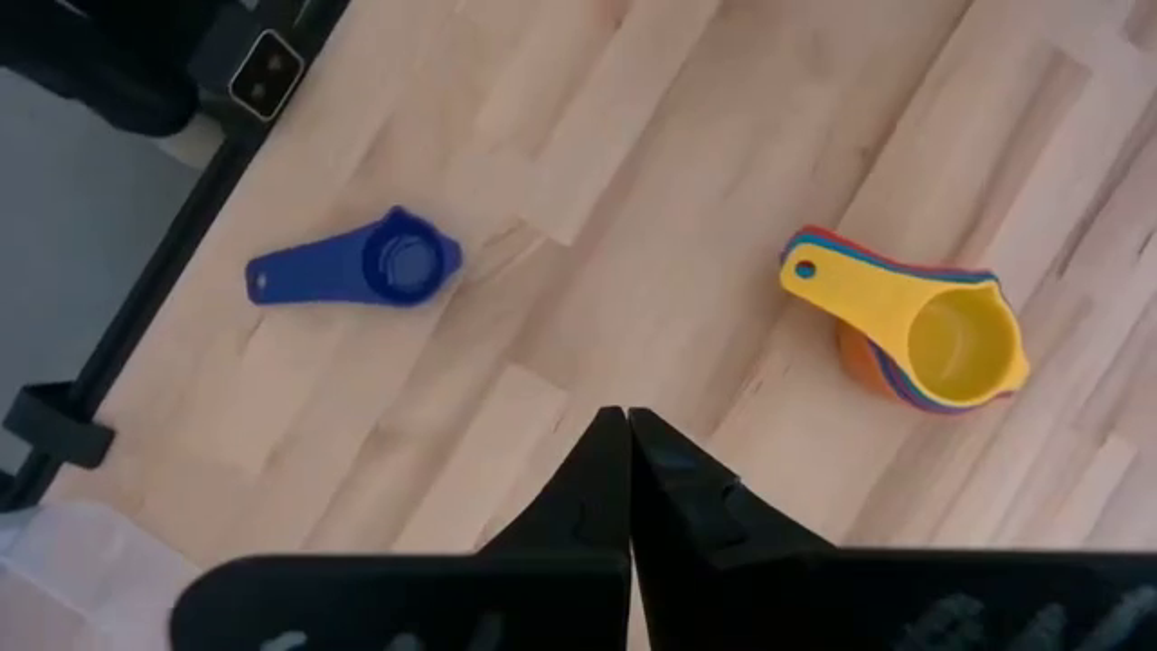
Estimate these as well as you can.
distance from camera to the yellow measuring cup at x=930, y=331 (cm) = 33.6
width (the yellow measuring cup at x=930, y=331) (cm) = 7.3
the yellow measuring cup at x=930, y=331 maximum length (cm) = 12.0
